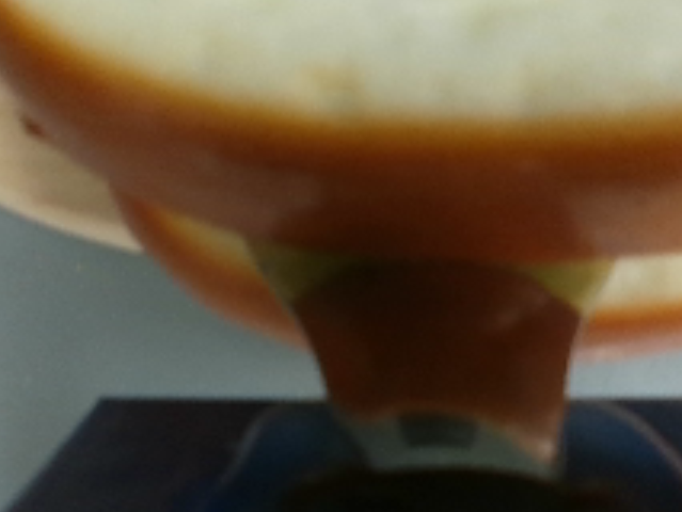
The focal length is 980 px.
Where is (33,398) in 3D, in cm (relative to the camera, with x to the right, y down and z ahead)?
(-4.6, 2.1, 14.6)

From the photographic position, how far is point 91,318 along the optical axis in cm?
14.8

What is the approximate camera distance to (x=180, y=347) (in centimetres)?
14.7

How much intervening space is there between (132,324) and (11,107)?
3.6cm

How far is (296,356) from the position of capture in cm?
14.6

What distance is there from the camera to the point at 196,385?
14.6cm

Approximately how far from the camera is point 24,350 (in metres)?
0.147

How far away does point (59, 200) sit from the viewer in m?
0.136

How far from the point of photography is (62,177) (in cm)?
13.7

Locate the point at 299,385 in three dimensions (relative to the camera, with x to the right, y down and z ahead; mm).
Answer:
(-6, 19, 146)

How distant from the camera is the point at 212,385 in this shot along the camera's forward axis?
0.477ft

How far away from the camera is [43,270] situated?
149 mm

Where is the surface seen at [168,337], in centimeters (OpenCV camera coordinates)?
(-2.6, 1.2, 14.7)
